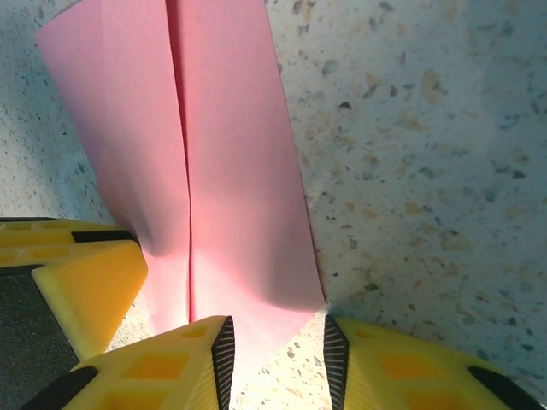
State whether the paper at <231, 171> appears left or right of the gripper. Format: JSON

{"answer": "left"}

